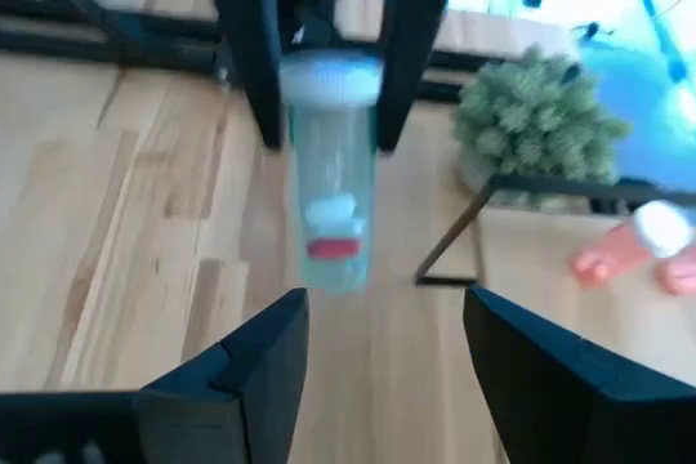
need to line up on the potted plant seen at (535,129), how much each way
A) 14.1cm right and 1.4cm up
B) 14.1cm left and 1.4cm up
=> A)
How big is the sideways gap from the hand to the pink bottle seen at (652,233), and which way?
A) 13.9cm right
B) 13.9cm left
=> A)
